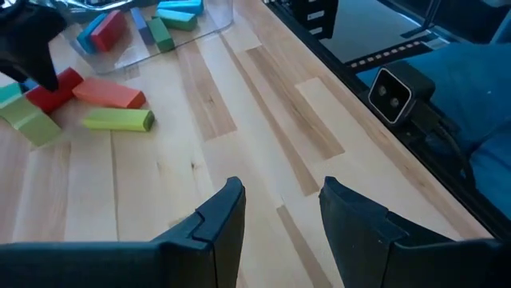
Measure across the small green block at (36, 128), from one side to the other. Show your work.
Real size ≈ 3.1 cm
Edges: (27, 138), (48, 117)
Size in pixels = √((48 - 27)² + (138 - 117)²) = 30 px
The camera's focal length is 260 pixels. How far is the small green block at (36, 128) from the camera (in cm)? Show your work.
Depth = focal length × real size / size in pixels = 260 × 3.1 / 30 = 26.9 cm
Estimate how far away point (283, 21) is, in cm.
41.2
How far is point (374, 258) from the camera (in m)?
0.06
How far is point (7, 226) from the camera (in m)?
0.23
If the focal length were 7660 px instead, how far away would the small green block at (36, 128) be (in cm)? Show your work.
Depth = focal length × real size / size in pixels = 7660 × 3.1 / 30 = 791.5 cm
